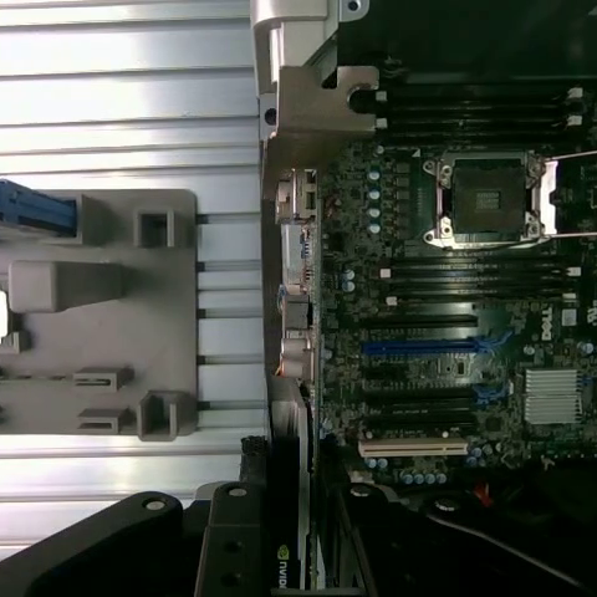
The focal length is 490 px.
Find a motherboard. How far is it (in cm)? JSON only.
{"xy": [489, 332], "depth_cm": 39.5}
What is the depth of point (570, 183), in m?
0.39
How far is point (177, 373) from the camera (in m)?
0.42
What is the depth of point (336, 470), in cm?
12.9
